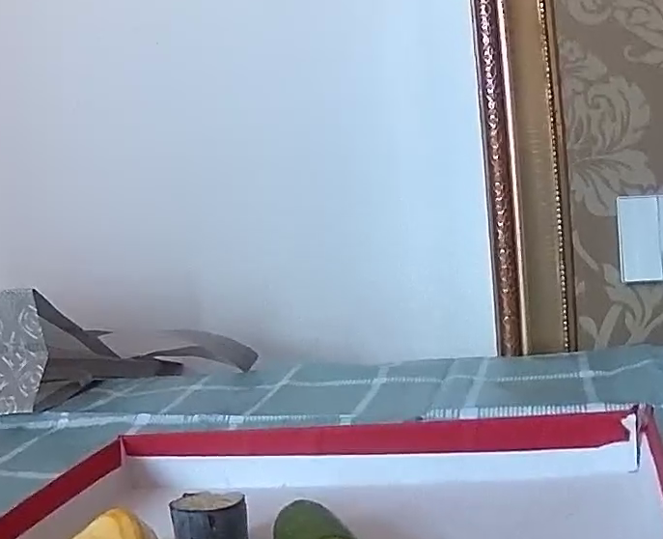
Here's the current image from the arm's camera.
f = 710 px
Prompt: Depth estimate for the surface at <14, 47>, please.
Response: About 991 mm.

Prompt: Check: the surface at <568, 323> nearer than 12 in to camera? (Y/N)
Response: N.

